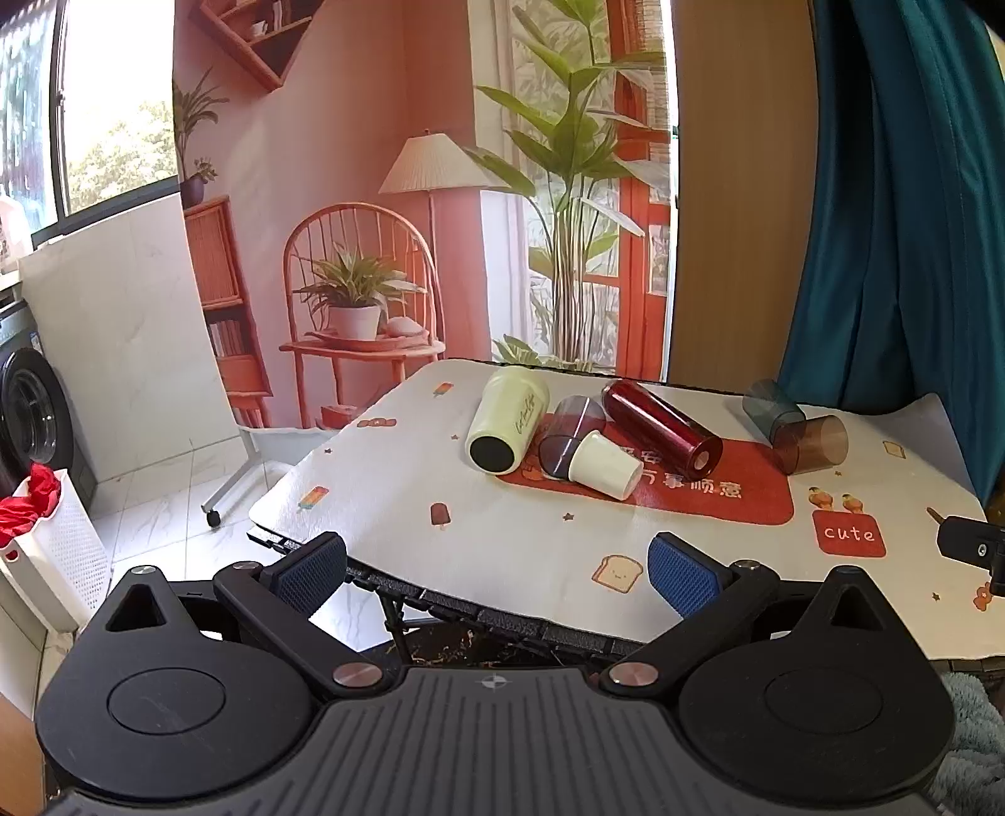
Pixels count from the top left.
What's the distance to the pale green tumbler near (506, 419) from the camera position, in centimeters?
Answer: 53.5cm
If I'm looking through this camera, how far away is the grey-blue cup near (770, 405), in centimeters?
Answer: 56.2cm
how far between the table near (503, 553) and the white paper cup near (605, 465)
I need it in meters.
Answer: 0.142m
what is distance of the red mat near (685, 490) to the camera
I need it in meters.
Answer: 0.504m
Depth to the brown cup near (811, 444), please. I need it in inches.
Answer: 18.9in
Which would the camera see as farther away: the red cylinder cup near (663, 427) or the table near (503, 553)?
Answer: the red cylinder cup
